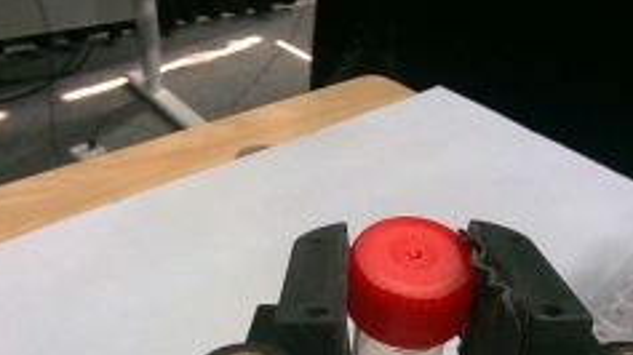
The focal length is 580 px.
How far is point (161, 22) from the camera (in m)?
2.25
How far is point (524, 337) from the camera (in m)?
0.07
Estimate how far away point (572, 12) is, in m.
1.07
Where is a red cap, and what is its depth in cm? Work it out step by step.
Position in the image: (409, 257)
Endpoints: (411, 217), (411, 348)
Apparent size = 348 - 217 = 131 px
True size ≈ 2.0 cm
Depth = focal length × true size / apparent size = 580 × 2.0 / 131 = 8.9 cm
